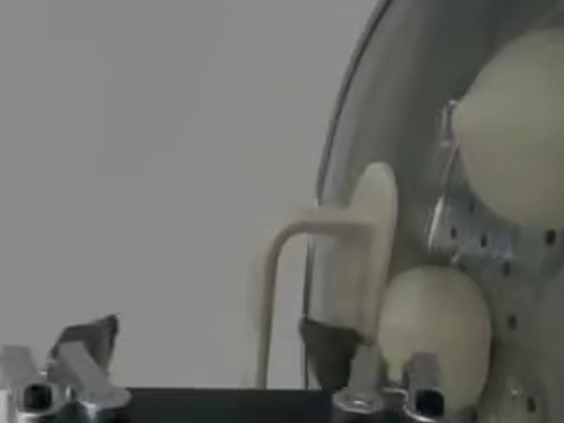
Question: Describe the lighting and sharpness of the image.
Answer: dim and somewhat blurry

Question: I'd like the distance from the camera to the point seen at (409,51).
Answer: 28.9 centimeters

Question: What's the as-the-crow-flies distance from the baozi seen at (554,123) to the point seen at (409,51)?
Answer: 7.8 centimeters

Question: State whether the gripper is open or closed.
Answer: The gripper is open, with its two fingers spread apart.

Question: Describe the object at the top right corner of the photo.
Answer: a smooth, rounded, off-white item

